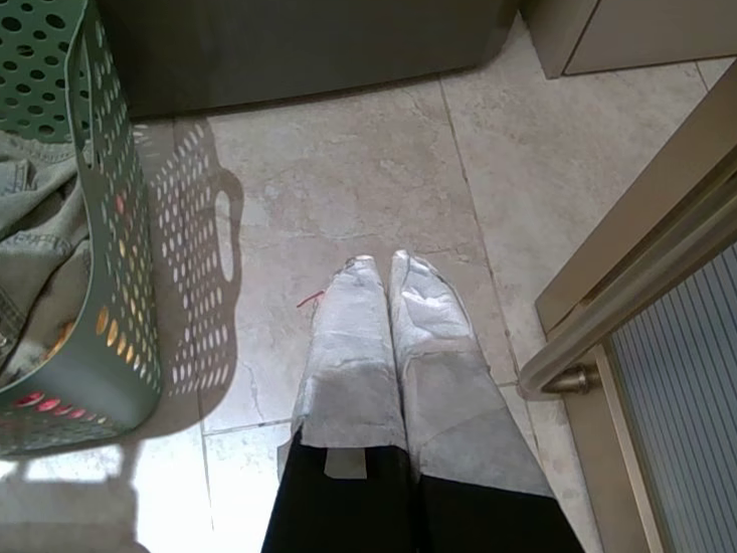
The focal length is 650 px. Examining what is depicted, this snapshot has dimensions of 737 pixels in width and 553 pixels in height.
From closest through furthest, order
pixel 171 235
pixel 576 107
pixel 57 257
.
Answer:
pixel 57 257
pixel 171 235
pixel 576 107

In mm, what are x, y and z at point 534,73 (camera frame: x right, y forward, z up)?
(205, 829, 252)

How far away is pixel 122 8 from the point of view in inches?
23.86

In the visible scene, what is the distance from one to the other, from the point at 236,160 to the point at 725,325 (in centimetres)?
53.7

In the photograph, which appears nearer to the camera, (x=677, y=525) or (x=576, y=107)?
(x=677, y=525)

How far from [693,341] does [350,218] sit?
0.389m

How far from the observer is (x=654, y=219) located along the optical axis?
46.9 centimetres

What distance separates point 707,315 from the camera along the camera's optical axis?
0.443m

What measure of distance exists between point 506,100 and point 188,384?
1.664 feet

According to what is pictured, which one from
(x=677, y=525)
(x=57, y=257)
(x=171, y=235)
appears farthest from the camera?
(x=171, y=235)

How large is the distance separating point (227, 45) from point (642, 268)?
48.7cm

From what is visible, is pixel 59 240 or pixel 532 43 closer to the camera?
pixel 59 240

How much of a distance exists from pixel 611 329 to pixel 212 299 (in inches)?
16.37

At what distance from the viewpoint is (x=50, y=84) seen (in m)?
0.620

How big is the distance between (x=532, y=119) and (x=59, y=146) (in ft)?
1.789

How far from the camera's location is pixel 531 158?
78.3 centimetres

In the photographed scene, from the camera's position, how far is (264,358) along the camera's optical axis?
670 mm

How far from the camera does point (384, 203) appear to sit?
2.458 ft

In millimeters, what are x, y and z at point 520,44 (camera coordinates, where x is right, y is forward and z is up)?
(191, 845, 295)

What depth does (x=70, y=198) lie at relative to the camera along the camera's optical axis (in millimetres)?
624

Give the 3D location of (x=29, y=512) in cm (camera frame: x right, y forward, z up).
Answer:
(-32.7, 59.3, -22.7)

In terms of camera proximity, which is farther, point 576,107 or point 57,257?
point 576,107

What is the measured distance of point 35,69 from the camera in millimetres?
606
